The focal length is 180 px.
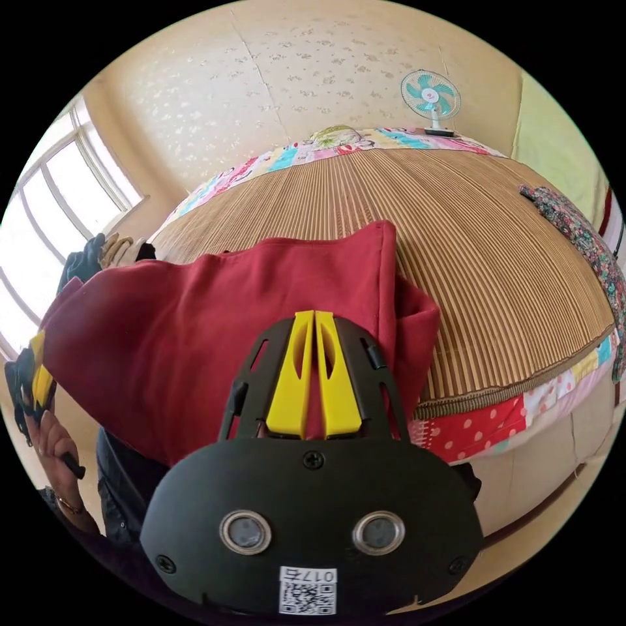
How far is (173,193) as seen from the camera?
1.503m

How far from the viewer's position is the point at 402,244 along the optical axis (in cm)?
25.1

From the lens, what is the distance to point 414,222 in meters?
0.270

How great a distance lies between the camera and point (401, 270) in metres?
0.227

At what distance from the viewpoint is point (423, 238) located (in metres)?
0.245

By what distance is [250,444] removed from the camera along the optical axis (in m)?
0.048

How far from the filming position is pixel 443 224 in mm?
249

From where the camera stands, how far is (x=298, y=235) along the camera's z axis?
0.347 metres
